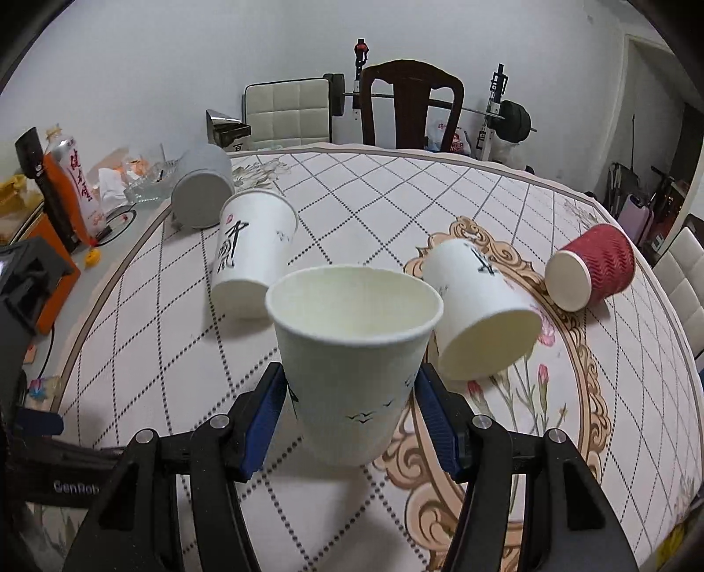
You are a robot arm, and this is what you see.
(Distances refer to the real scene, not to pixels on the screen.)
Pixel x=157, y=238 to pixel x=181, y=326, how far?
17.0 cm
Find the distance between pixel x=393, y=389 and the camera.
9.4 cm
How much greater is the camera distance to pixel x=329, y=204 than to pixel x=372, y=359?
23.6 cm
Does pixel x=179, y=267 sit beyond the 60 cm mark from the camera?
no
